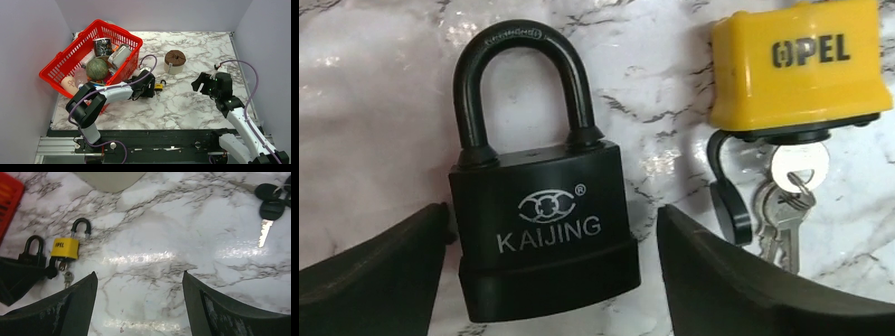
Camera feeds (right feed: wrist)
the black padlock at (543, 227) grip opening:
5.1 cm
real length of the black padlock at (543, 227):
8.8 cm
